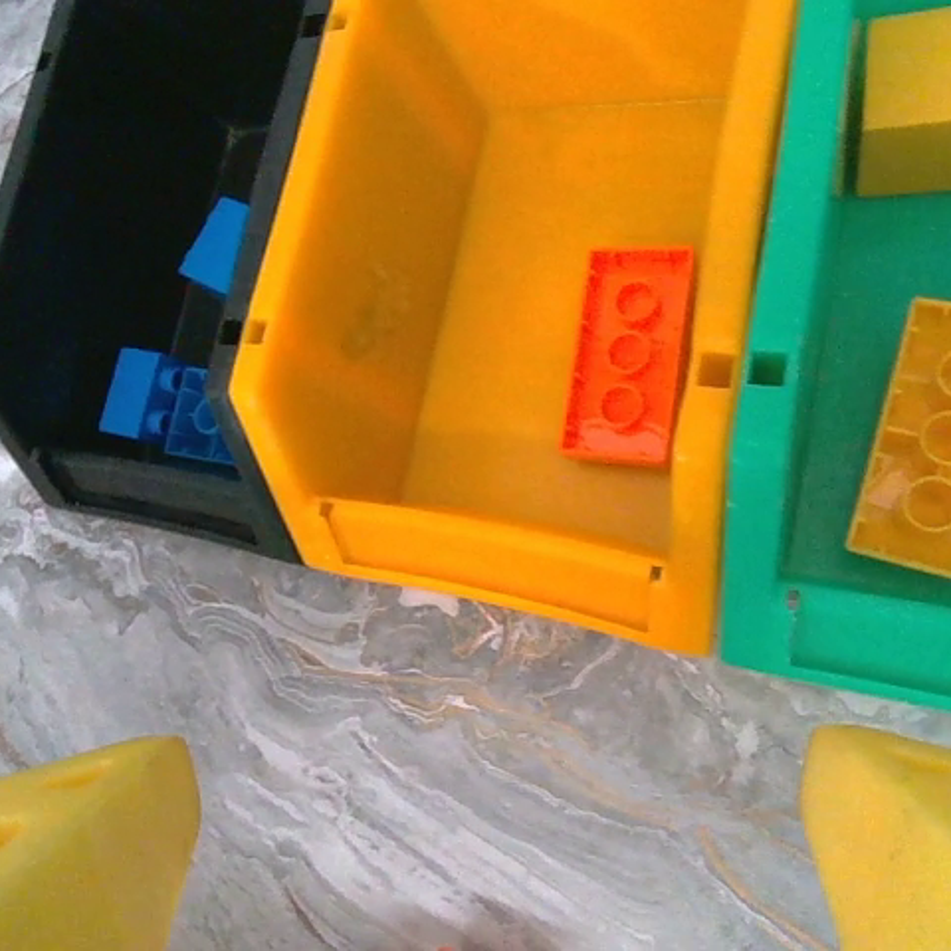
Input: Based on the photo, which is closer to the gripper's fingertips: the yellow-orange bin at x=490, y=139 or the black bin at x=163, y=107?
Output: The yellow-orange bin.
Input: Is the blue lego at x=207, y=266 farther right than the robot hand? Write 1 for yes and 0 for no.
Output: 0
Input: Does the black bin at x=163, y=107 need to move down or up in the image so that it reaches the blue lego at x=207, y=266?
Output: Down.
